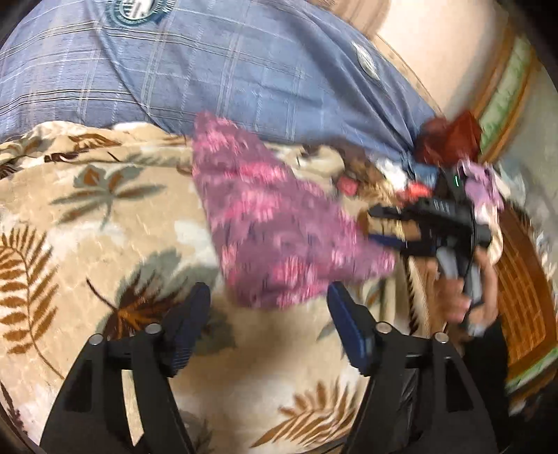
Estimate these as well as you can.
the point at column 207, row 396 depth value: 14 centimeters.
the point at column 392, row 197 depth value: 49 centimeters.
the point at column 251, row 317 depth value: 20 centimeters.
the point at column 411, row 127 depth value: 58 centimeters.
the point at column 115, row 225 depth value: 19 centimeters.
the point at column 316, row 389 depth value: 18 centimeters.
